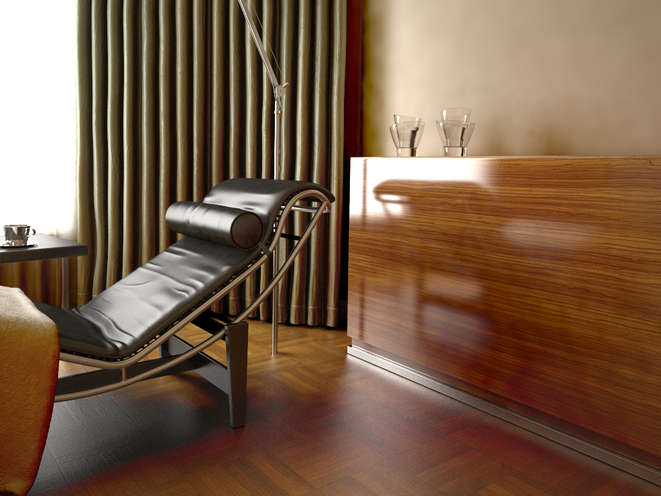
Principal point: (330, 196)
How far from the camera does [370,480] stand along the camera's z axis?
5.09 ft

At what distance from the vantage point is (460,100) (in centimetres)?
261

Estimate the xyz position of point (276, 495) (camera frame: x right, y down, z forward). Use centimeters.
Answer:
(-14, 77, 148)

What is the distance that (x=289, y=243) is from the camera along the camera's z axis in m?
3.04

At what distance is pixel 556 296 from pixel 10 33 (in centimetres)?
295

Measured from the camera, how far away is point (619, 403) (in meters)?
1.62

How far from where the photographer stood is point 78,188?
3.18 m

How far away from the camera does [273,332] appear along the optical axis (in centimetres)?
258

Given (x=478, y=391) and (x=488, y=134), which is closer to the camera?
(x=478, y=391)

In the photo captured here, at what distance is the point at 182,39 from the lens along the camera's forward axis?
10.0 feet

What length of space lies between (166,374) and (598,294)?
145 centimetres

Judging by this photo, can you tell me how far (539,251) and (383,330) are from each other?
0.83 m

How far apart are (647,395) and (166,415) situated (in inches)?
58.5

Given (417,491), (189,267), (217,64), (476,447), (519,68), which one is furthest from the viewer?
(217,64)

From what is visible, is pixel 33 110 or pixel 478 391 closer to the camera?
pixel 478 391

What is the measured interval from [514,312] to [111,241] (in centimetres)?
219

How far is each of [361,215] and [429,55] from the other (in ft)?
2.87

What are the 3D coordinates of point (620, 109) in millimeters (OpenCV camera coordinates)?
(1037, -311, 2037)

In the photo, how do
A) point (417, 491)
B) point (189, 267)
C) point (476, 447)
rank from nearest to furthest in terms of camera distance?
point (417, 491) → point (476, 447) → point (189, 267)

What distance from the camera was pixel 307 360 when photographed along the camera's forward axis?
2506 millimetres

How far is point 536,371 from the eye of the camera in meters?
1.83

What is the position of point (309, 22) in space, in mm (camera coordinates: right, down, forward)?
(-110, -908, 2982)

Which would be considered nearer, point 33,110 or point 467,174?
point 467,174
